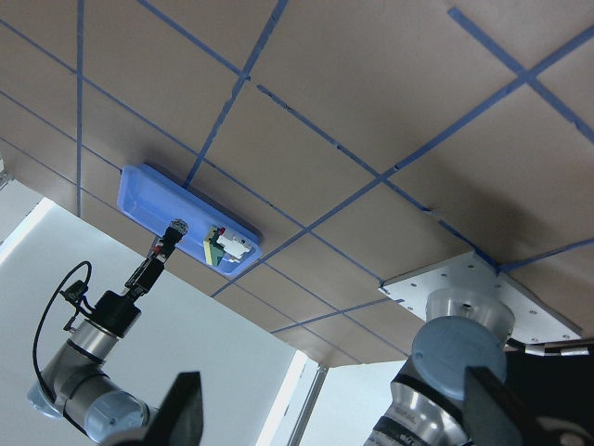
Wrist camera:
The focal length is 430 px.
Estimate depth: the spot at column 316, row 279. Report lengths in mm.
986
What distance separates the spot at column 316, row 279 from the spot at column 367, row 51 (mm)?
605
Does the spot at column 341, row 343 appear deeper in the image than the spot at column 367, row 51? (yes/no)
yes
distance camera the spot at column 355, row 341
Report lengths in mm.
1203
